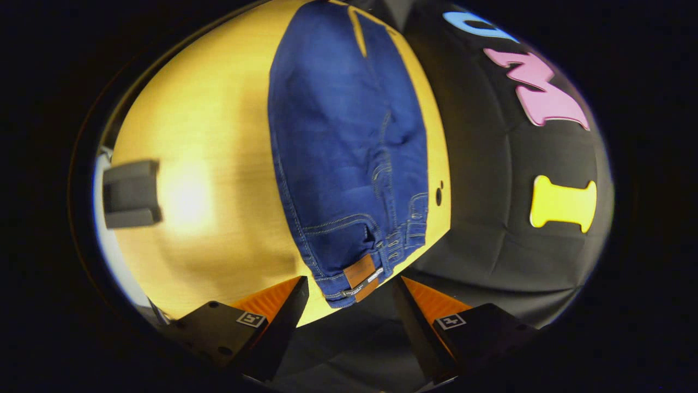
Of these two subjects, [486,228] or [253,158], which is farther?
[486,228]

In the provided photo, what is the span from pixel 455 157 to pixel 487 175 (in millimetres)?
137

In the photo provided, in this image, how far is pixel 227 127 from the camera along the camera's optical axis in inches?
4.46

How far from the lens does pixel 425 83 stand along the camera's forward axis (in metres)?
0.447

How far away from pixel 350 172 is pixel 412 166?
0.191m

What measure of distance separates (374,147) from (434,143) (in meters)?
0.320

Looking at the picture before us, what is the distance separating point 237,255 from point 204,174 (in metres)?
0.083

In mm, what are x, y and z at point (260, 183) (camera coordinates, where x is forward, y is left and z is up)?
(140, 79, 18)

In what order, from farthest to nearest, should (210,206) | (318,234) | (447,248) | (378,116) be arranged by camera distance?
(447,248) → (378,116) → (318,234) → (210,206)

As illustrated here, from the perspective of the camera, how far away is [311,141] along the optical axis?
0.161 meters

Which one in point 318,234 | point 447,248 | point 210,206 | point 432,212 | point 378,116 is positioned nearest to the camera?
point 210,206

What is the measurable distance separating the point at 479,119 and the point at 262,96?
22.71 inches

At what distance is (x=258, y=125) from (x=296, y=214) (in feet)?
0.341

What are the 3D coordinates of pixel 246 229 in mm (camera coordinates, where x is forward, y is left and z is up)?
(130, 90, -28)

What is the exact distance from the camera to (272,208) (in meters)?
0.148

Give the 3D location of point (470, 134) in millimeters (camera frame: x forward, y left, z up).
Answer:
(425, -387, 241)

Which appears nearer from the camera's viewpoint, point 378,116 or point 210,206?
point 210,206

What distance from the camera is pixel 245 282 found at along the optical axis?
0.406 ft

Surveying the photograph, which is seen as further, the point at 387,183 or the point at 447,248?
the point at 447,248

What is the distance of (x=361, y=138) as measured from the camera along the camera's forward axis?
0.221 metres

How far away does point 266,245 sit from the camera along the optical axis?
143mm

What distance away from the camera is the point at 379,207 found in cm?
23.0

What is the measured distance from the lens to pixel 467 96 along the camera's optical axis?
1.222 ft
